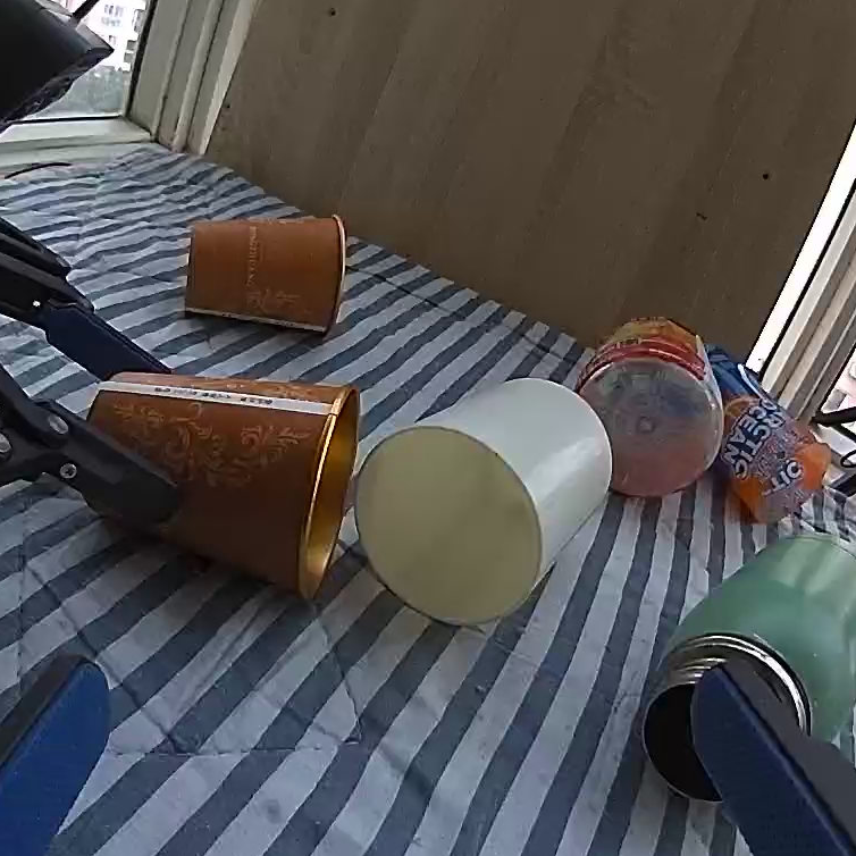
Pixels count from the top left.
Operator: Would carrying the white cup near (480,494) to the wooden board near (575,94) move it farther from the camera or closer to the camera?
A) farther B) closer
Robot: A
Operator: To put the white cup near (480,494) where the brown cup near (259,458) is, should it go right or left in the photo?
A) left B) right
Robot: A
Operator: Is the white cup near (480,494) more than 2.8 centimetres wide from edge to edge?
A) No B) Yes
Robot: B
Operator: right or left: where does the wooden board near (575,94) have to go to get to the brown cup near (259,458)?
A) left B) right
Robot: A
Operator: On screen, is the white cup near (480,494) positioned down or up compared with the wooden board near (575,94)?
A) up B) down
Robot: B
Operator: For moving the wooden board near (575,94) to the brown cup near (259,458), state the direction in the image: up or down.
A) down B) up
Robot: A
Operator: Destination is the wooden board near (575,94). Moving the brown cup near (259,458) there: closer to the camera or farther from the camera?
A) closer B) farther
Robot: B
